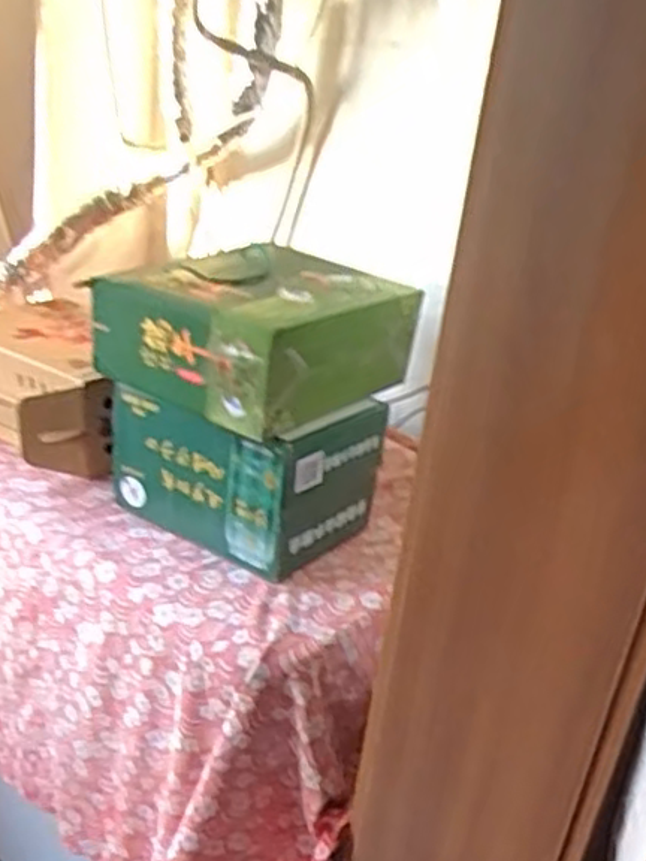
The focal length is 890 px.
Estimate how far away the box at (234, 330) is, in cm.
107.6
